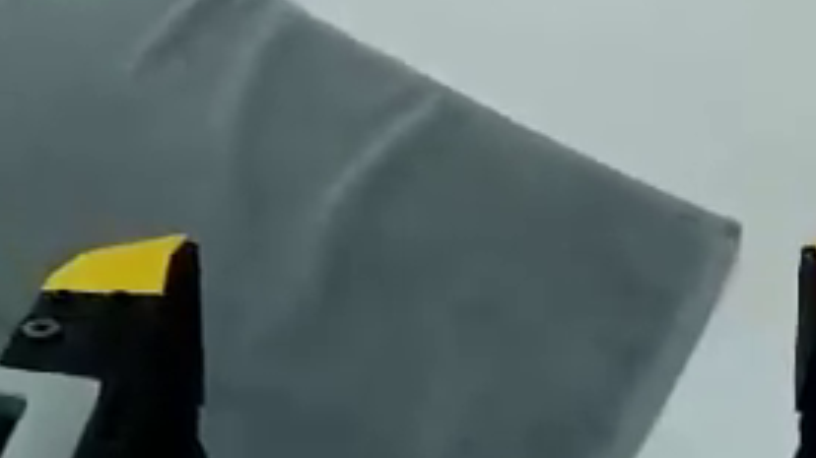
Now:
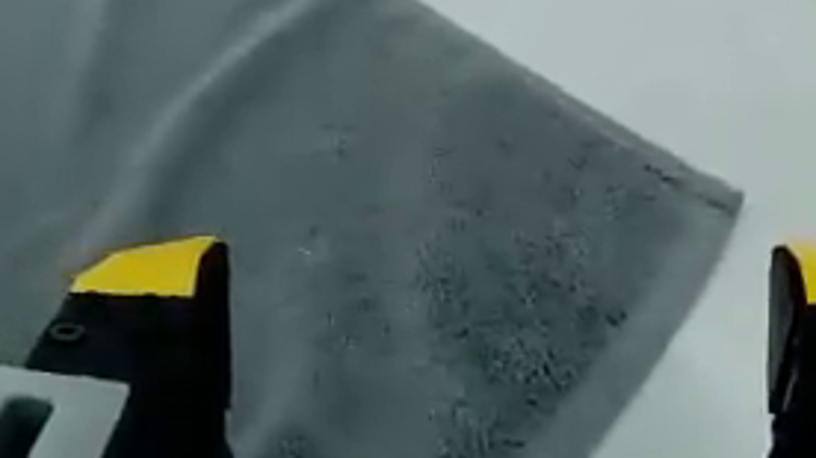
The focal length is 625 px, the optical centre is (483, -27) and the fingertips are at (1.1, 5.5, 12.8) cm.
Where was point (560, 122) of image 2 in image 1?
[601, 186]
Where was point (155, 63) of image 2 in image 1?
[280, 171]
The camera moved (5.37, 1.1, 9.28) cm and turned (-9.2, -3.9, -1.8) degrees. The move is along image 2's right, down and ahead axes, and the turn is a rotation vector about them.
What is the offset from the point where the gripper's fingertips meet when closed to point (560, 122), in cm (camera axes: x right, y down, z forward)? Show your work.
In image 1: (601, 186)
Lens distortion: too large to triangulate
Depth ~ 20.3 cm
Right of the camera ~ 2.6 cm
Down from the camera ~ 5.0 cm
Offset = (right, down, depth) - fingertips = (2.6, 5.0, 20.3) - (1.1, 5.5, 12.8) = (1.5, -0.5, 7.5) cm
Would closing now pinch that exact spot? no
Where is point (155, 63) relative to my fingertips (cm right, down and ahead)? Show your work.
In image 1: (280, 171)
Lens distortion: too large to triangulate
Depth ~ 23.4 cm
Right of the camera ~ -13.8 cm
Down from the camera ~ 3.8 cm
Offset = (right, down, depth) - fingertips = (-13.8, 3.8, 23.4) - (1.1, 5.5, 12.8) = (-14.9, -1.7, 10.6) cm
Would closing now pinch that exact spot? no
